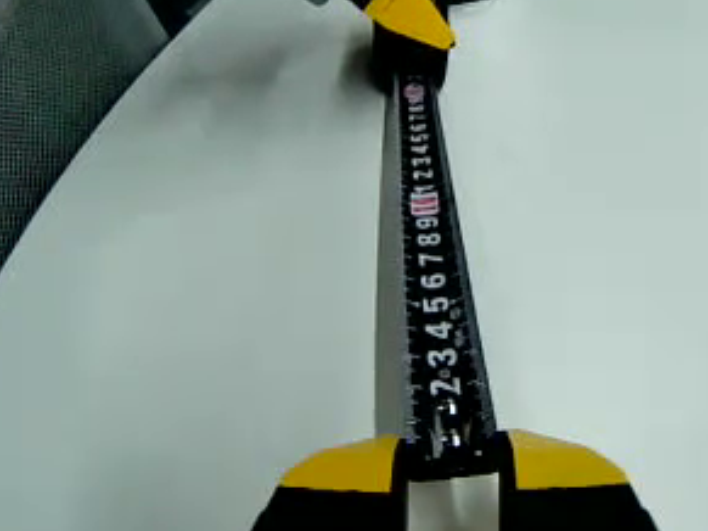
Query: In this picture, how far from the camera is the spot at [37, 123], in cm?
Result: 30.2
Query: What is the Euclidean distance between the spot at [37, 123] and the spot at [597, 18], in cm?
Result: 44.8
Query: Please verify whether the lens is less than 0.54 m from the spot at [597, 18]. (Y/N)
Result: Y.
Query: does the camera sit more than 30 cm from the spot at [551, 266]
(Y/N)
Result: N.
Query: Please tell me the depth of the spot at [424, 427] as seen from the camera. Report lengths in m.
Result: 0.125
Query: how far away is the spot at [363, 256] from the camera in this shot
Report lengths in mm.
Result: 209
